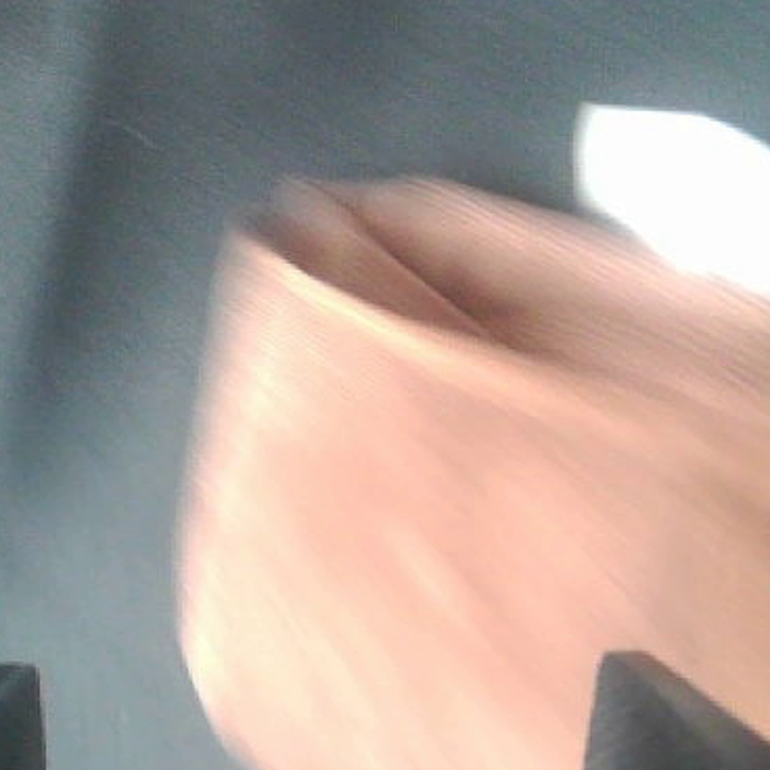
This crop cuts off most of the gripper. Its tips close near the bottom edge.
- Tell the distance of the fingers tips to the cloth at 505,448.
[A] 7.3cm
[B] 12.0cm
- B
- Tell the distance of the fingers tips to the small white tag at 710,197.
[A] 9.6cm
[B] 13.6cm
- B
